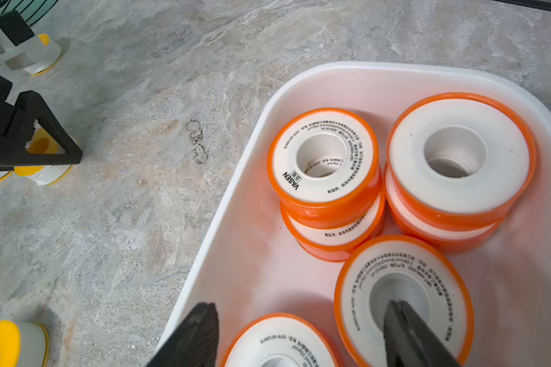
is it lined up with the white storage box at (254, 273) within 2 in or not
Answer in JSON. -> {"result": false}
